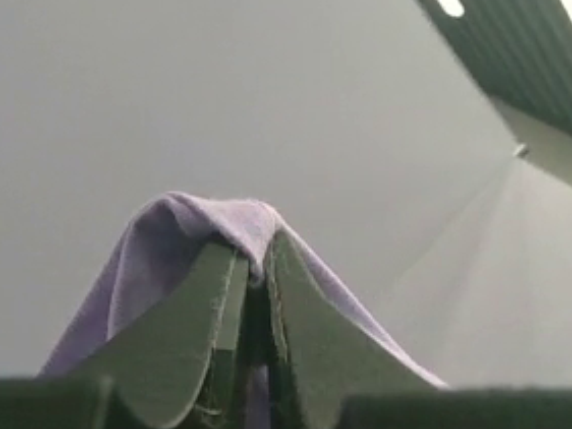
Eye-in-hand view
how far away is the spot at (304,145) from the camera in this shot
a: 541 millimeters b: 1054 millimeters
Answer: b
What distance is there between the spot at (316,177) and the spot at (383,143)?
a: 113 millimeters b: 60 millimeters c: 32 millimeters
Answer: a
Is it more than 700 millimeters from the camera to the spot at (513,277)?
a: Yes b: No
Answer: a
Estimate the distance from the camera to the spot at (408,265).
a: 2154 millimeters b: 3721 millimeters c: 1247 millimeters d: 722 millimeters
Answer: c
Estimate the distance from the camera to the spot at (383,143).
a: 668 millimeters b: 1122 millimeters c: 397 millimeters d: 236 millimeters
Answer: b
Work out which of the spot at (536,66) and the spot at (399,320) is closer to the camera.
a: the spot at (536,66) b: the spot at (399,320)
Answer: b
